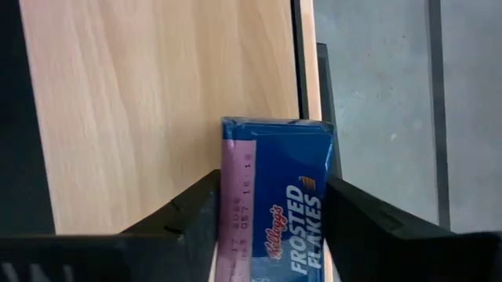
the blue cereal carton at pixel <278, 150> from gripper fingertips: 0.029 m.
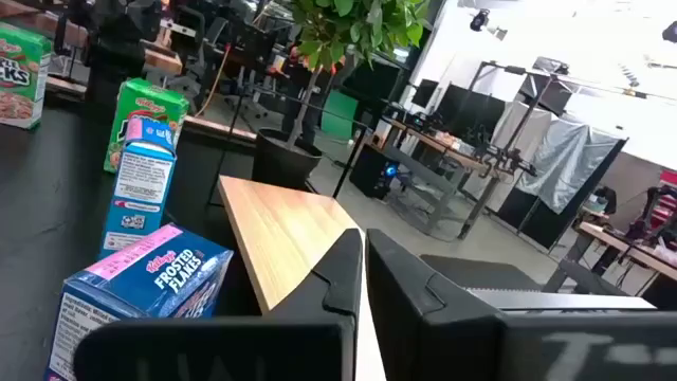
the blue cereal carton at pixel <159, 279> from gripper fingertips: 0.107 m.
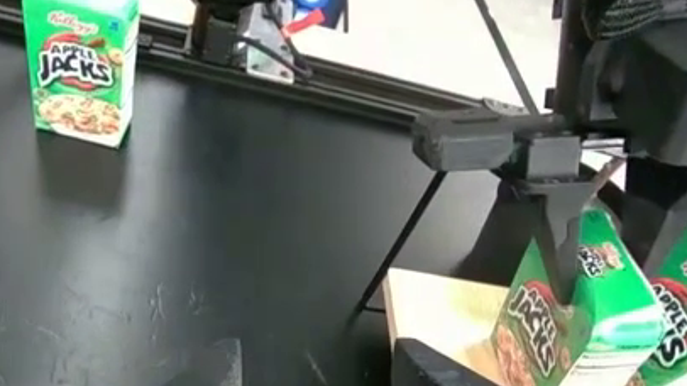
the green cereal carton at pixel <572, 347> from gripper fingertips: 0.210 m.
